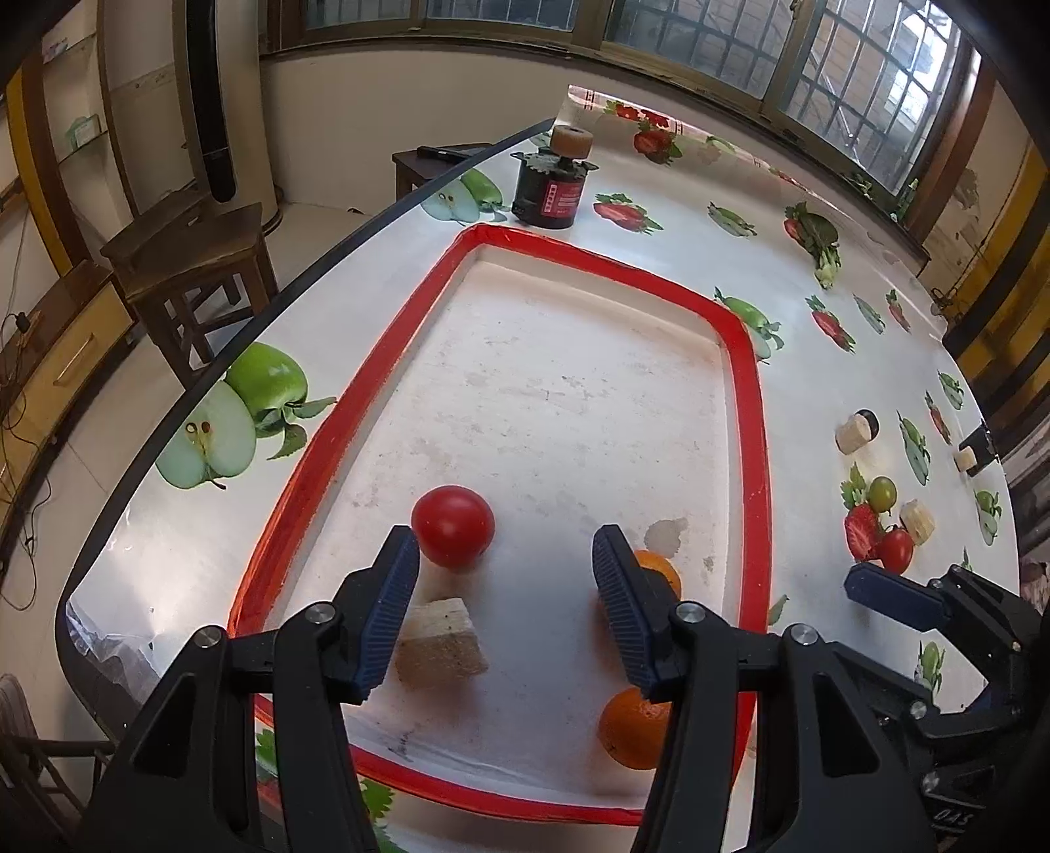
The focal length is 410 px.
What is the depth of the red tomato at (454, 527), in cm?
15.5
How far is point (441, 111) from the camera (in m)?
1.124
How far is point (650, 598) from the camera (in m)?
0.082
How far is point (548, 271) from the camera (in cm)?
26.9
